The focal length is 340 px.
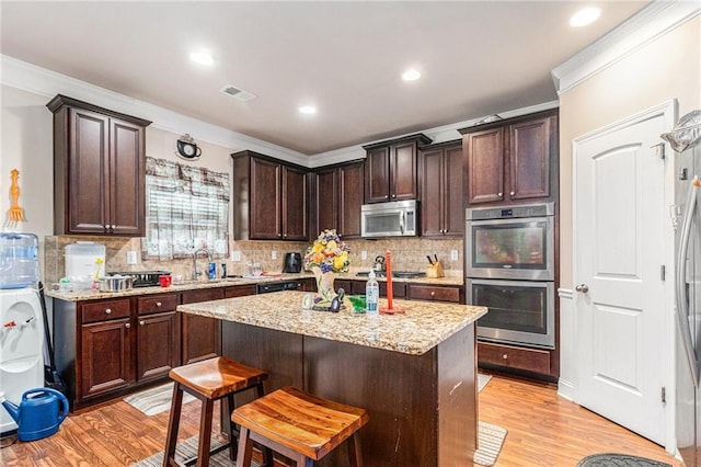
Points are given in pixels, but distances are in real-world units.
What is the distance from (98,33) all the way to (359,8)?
1.84 m

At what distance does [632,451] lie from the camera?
2.12 meters

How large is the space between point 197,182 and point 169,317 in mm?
1700

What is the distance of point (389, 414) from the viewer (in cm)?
159

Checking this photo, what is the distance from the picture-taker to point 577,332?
9.14 ft

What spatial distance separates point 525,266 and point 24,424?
4047mm

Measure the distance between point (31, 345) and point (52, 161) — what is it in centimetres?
158

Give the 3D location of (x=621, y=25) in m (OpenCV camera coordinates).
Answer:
(1.85, -1.42, 2.35)

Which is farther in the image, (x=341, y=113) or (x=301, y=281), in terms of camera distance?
(x=301, y=281)

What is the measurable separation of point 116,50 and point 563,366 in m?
4.41

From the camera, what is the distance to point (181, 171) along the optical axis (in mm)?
4016

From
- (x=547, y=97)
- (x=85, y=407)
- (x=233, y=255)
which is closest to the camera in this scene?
(x=85, y=407)

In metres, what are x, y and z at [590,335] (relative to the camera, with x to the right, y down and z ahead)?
(1.86, 0.79, 2.67)

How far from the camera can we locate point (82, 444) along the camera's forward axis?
88.7 inches

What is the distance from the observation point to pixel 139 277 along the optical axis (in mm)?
3334

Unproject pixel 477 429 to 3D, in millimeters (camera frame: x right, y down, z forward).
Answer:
(759, 1173, 2064)

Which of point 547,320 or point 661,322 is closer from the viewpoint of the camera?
point 661,322

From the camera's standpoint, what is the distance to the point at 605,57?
2561mm

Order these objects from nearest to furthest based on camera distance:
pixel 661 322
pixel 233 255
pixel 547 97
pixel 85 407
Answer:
pixel 661 322 < pixel 85 407 < pixel 547 97 < pixel 233 255

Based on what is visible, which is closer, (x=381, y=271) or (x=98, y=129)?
(x=98, y=129)

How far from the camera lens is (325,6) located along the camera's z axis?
214cm

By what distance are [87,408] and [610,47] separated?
4.85 metres

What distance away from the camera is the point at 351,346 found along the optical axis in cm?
170
